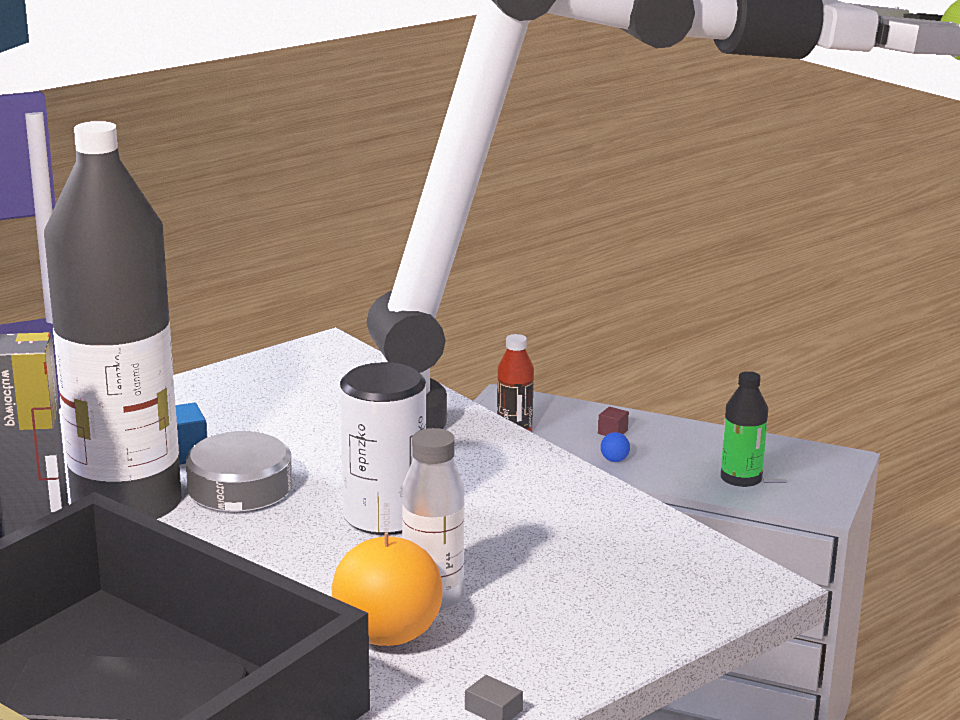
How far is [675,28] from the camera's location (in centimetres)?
140.5

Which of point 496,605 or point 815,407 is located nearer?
point 496,605

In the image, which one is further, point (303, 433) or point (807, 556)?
point (807, 556)

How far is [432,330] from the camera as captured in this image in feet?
4.718

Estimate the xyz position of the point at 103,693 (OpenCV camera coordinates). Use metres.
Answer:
(-0.247, 0.218, 1.110)

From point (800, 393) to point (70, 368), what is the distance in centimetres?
262.5

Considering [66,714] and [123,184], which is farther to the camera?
[123,184]

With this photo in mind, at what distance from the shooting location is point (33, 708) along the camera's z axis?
3.591 feet

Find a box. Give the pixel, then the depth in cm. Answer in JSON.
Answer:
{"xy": [29, 432], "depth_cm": 119.6}

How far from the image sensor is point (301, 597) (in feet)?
3.616

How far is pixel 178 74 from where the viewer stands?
20.063ft

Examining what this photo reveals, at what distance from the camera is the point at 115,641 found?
1.180 meters

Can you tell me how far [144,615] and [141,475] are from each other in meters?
0.145

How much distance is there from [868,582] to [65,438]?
77.85 inches

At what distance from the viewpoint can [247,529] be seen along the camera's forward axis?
1.330 m

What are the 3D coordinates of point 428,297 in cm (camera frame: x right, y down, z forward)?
(-4.4, -5.3, 143.5)

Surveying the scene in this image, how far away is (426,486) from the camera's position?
1191mm

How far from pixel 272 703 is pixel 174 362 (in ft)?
9.367
